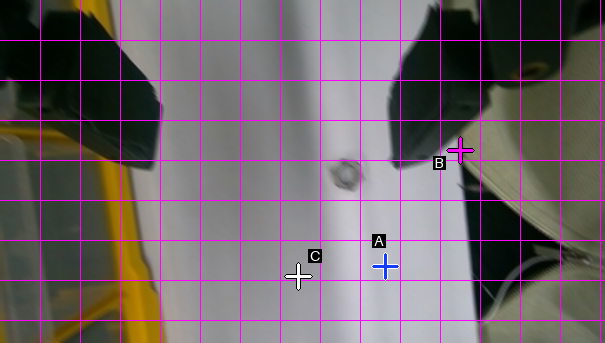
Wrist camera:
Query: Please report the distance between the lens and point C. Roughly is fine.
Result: 24 cm
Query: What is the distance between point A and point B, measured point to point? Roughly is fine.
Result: 11 cm
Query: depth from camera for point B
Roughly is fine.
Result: 24 cm
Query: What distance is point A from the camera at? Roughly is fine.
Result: 23 cm
